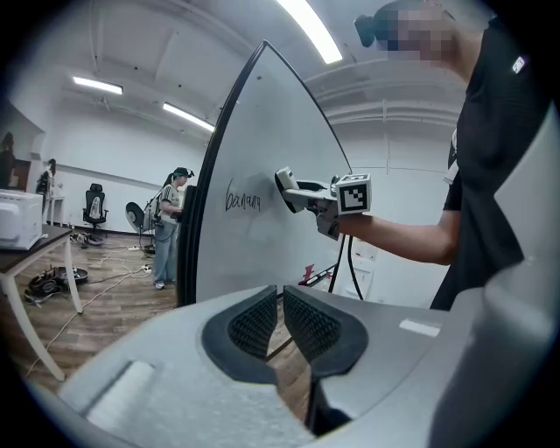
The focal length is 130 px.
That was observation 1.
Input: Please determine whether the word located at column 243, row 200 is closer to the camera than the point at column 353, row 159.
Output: Yes
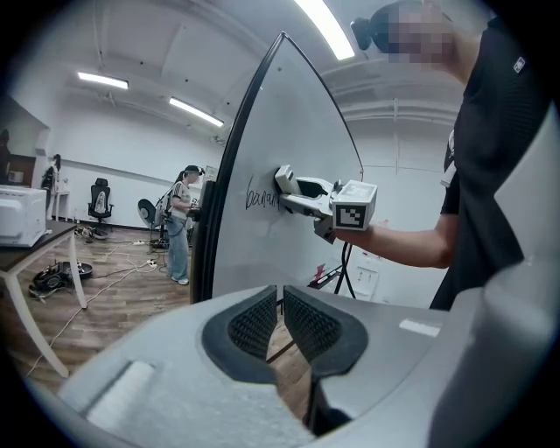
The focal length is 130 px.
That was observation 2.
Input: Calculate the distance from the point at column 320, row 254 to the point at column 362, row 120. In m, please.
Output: 2.78 m
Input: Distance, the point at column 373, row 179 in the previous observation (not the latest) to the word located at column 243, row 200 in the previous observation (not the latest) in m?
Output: 2.18 m
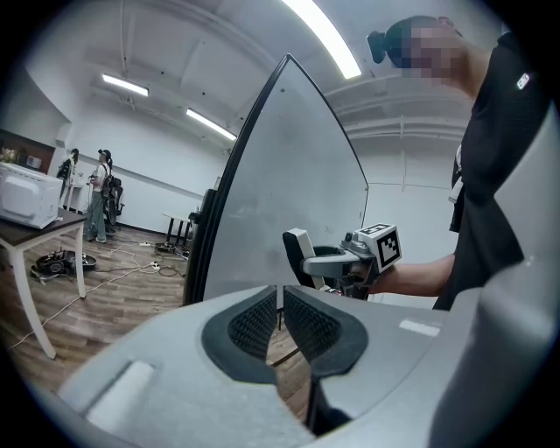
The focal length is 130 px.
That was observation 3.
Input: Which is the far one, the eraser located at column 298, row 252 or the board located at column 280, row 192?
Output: The board
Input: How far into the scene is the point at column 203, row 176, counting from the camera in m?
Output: 3.76 m
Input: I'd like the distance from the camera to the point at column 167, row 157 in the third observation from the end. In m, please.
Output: 2.91 m
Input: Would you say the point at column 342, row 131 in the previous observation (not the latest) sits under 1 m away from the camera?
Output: Yes
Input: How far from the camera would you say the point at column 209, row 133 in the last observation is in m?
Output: 3.40 m
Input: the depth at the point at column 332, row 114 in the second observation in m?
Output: 0.50 m
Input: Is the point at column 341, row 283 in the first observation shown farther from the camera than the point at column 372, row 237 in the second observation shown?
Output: Yes
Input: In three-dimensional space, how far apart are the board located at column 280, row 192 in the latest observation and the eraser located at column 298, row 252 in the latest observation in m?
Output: 0.21 m
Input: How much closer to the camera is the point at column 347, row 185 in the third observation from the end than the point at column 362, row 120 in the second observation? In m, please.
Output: 1.65 m
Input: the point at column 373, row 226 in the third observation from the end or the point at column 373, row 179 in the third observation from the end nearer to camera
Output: The point at column 373, row 226 in the third observation from the end
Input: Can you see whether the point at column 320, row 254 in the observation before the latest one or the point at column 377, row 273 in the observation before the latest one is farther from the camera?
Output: The point at column 377, row 273 in the observation before the latest one
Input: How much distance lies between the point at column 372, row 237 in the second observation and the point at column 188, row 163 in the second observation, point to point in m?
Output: 4.65 m
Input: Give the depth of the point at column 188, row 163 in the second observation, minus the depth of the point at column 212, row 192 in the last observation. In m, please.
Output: 3.10 m
